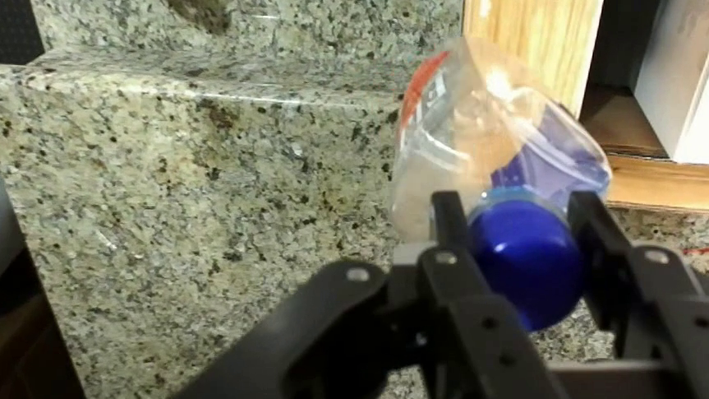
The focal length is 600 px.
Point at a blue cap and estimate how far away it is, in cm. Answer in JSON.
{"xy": [526, 251], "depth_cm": 14.6}
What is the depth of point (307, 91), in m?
0.547
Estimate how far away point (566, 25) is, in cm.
43.4
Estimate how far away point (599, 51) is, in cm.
52.3
